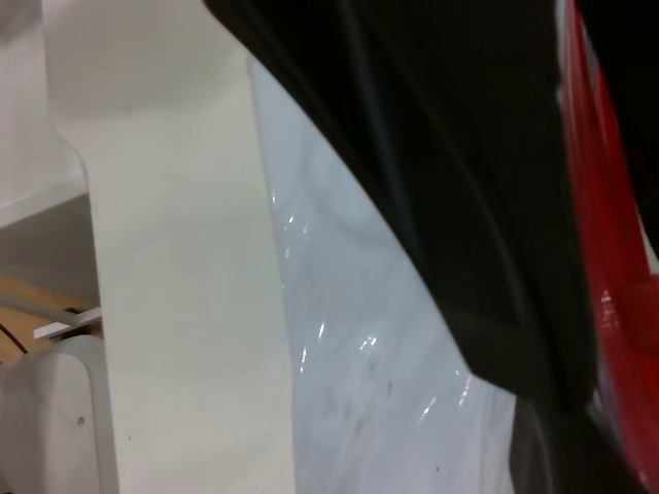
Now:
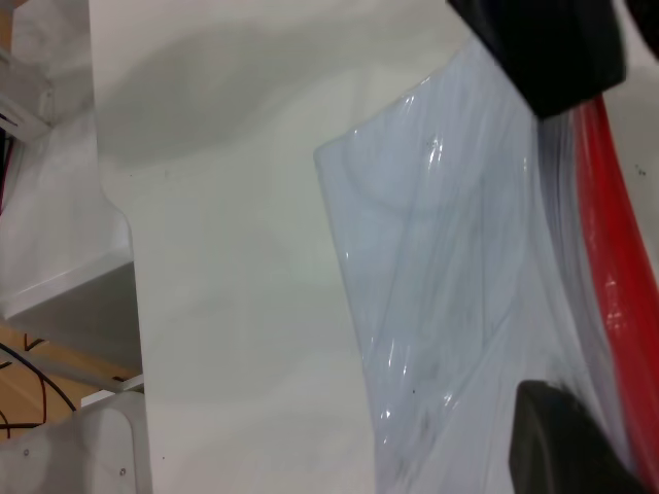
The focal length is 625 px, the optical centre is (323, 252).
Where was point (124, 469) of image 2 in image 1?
[82, 418]
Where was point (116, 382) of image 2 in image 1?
[71, 314]
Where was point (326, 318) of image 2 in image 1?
[314, 294]
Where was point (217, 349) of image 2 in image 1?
[189, 322]
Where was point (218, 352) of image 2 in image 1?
[190, 326]
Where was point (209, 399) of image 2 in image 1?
[180, 378]
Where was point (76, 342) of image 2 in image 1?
[27, 275]
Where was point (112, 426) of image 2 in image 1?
[68, 373]
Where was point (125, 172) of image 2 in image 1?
[79, 109]
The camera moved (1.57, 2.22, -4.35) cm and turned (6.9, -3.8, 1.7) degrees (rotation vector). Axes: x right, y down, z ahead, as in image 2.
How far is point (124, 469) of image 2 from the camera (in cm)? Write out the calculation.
Match in image 1: (82, 418)
Lens distortion: small
Without the rotation = (82, 418) rotated by (-6.9, 3.8, -1.7) degrees = (126, 503)
Disparity in y = 503 - 469 = 34 px
Pixels from centre = 503 - 252 = 251 px
Depth = (focal length × move down - pixels from centre × move ahead) / disparity = (625 × 2.22 - 251 × (-4.35)) / 34 = (1387.5 - (-1091.85)) / 34 = 2479.35 / 34 = 72.9 cm
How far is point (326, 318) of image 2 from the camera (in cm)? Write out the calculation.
Match in image 1: (314, 294)
Lens distortion: small
Without the rotation = (314, 294) rotated by (-6.9, 3.8, -1.7) degrees = (358, 370)
Disparity in y = 370 - 318 = 52 px
Pixels from centre = 370 - 252 = 118 px
Depth = (focal length × move down - pixels from centre × move ahead) / disparity = (625 × 2.22 - 118 × (-4.35)) / 52 = (1387.5 - (-513.3)) / 52 = 1900.8 / 52 = 36.6 cm
